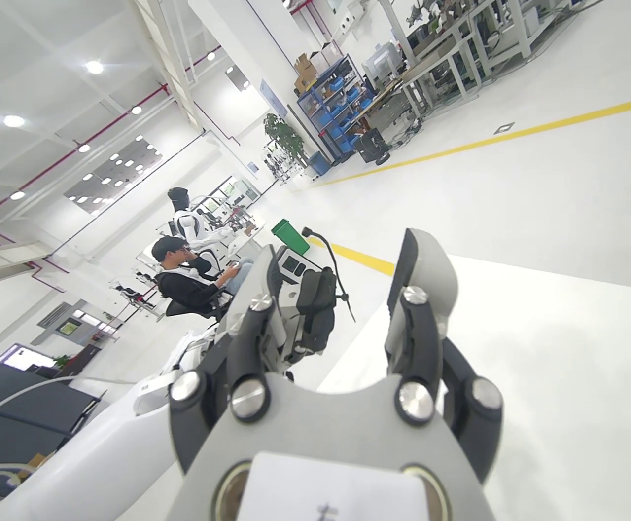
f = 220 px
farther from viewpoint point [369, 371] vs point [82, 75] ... point [82, 75]
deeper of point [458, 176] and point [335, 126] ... point [335, 126]
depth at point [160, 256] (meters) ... 1.72
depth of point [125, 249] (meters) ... 5.56
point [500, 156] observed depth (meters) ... 1.73
